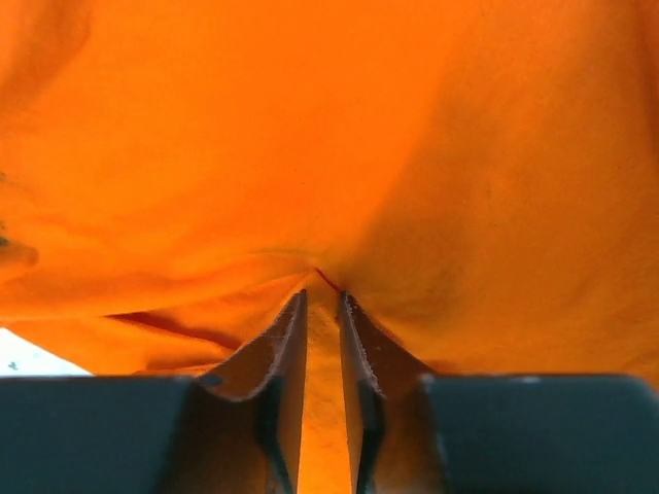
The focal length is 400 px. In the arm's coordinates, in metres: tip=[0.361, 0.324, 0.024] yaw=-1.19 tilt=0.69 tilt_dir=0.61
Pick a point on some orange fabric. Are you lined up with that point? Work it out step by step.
Orange fabric: pixel (445, 160)
Spot straight below the gripper: (324, 301)
Error right in the picture: about 0.041 m
Error up in the picture: about 0.052 m
Picture right, in the arm's axes = (cos(yaw), sin(yaw)) = (cos(-1.19), sin(-1.19)) = (0.372, -0.928)
Picture up, in the arm's axes = (-sin(yaw), cos(yaw)) = (0.928, 0.372)
Move = error right * picture right + error up * picture up = 0.041 * (0.372, -0.928) + 0.052 * (0.928, 0.372) = (0.064, -0.019) m
Goal = tip + move = (0.361, 0.324) + (0.064, -0.019) = (0.425, 0.305) m
Length of the move = sqrt(0.064^2 + (-0.019)^2) = 0.067 m
Lined up (within 0.02 m)? 0.067 >= 0.02, so no
